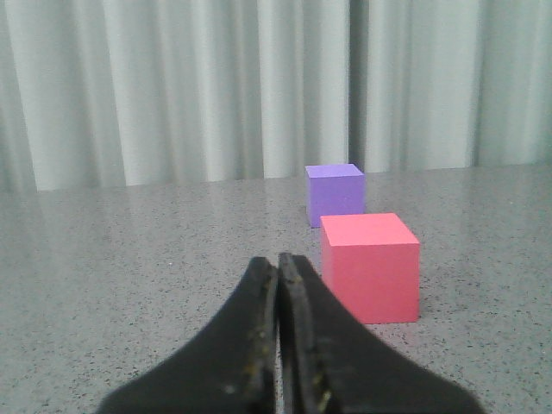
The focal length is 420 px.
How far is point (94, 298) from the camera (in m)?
0.35
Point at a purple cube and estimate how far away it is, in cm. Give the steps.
Pixel: (336, 185)
Opposite edges: (307, 196), (364, 194)
Apparent span = √((364 − 307)² + (196 − 194)²) = 57 px
Real span ≈ 6.4 cm
Depth = focal length × real span / apparent span = 420 × 6.4 / 57 = 47.2 cm
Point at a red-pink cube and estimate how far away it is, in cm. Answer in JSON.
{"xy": [371, 250], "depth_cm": 28.6}
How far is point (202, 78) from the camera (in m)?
0.68
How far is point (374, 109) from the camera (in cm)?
70.9
